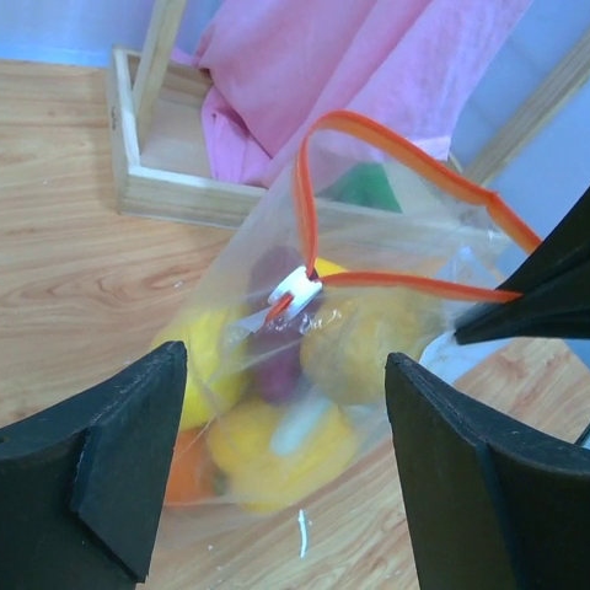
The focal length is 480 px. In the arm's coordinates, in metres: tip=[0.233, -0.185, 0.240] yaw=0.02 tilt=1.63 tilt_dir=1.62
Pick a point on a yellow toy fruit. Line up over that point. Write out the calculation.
Yellow toy fruit: pixel (365, 325)
Spot straight below the gripper: (135, 554)
Offset right in the picture ≈ 0.050 m
Offset up in the picture ≈ 0.053 m
Picture right, in the arm's axes = (cos(yaw), sin(yaw)) = (cos(0.02), sin(0.02)) = (1.000, 0.020)
Picture up, in the arm's axes = (-sin(yaw), cos(yaw)) = (-0.020, 1.000)
Move = offset right × picture right + offset up × picture up = 0.050 × (1.000, 0.020) + 0.053 × (-0.020, 1.000) = (0.049, 0.054) m
Target = tip + move = (0.233, -0.185) + (0.049, 0.054) = (0.282, -0.131) m
Distance to move = √(0.049² + 0.054²) = 0.073 m
Lined up to begin with (within 0.02 m)? 0.073 ≥ 0.02, so no
